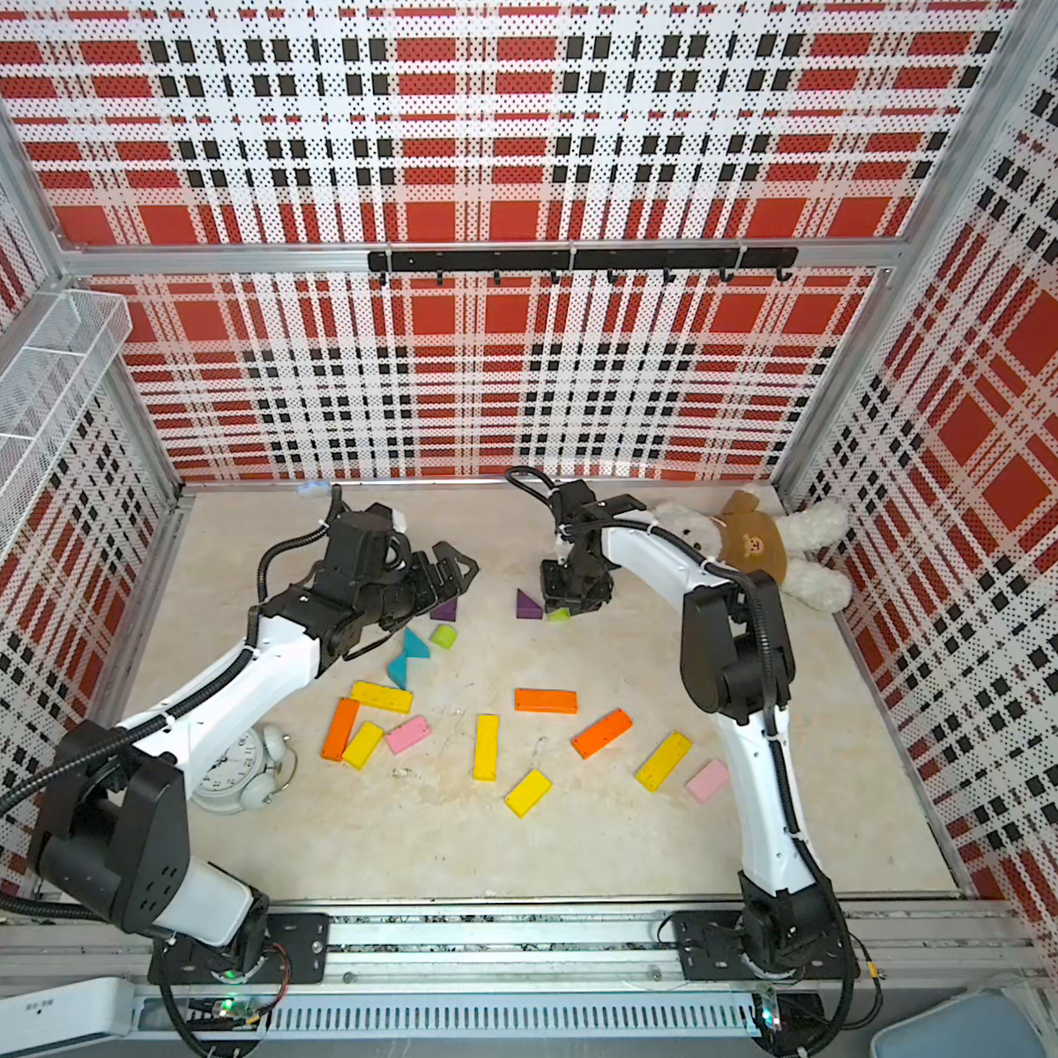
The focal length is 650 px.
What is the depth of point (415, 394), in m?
1.14
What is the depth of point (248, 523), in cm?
118.9
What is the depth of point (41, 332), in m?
0.83
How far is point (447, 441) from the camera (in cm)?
123.9
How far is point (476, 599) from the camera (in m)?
1.07
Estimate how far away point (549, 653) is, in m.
1.00
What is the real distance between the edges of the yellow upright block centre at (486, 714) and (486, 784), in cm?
9.4
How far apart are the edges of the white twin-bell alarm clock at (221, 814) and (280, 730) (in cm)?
12.4
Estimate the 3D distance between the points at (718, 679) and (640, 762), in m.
0.33
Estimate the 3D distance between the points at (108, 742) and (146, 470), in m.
0.86
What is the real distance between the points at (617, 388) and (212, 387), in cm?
70.2
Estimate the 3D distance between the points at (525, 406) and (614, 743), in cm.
59.6
